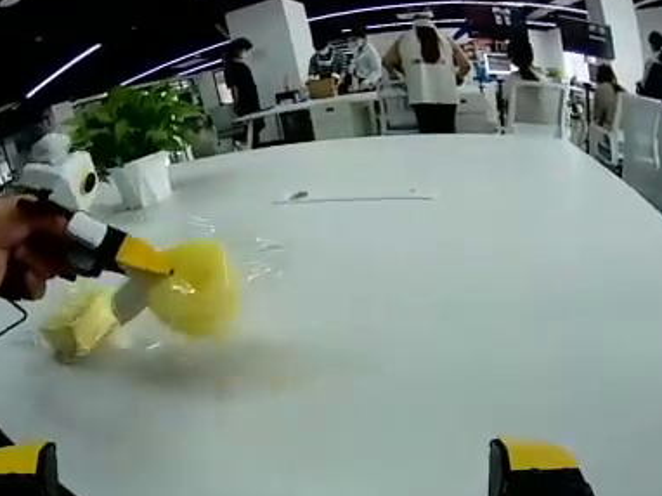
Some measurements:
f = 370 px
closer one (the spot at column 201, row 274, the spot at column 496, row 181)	The spot at column 201, row 274.
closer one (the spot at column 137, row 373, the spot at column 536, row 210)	The spot at column 137, row 373.
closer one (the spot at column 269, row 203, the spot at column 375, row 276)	The spot at column 375, row 276.
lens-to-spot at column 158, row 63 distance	515.7 centimetres.
